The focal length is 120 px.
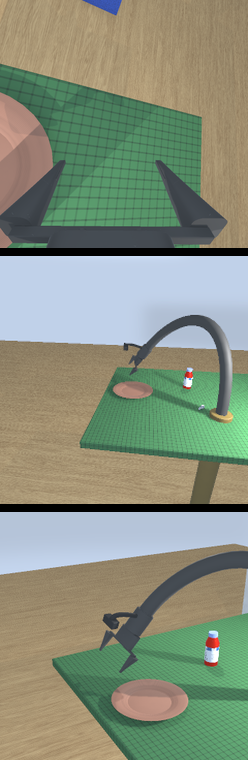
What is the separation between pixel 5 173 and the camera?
141mm

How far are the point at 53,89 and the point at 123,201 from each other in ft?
0.709

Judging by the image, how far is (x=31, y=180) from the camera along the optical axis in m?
0.147

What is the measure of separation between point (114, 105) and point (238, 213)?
2002mm

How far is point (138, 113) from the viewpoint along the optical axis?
239 millimetres

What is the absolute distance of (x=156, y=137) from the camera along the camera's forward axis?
9.81 inches

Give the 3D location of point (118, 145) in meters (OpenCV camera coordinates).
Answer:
(-0.011, 0.037, 0.215)

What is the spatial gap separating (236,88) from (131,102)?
209.4 cm

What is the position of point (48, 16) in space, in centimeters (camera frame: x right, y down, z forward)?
(-59.3, -83.4, 88.3)

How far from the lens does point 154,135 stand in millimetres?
247

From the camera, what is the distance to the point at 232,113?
5.410 feet

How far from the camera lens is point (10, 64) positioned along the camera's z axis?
2.440 feet

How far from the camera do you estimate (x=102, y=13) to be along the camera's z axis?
1083 mm

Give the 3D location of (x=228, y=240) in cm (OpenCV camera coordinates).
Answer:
(102.7, 117.1, 136.6)

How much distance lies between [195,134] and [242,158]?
5.984 ft

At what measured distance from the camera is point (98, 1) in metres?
1.021
